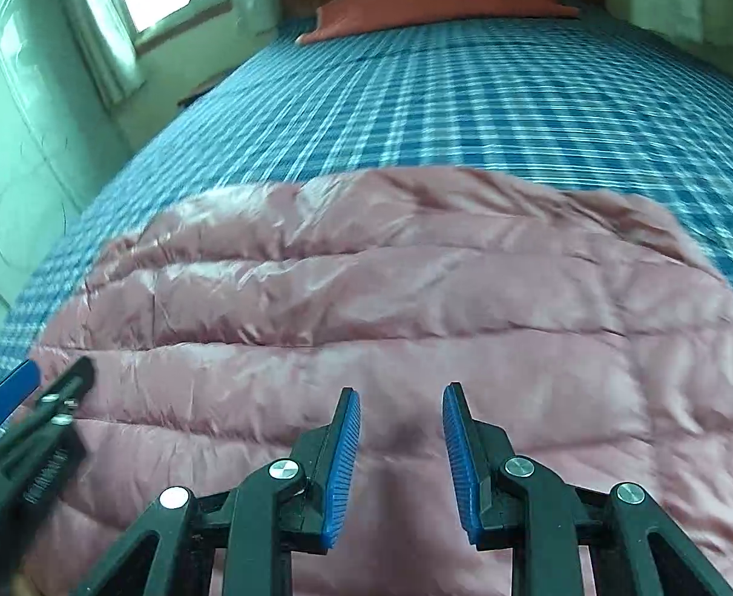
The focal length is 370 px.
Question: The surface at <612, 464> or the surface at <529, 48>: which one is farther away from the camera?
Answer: The surface at <529, 48> is further.

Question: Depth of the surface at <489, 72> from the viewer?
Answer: 49.7 cm or so.

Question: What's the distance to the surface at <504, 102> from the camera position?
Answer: Estimated at 40.4 cm.

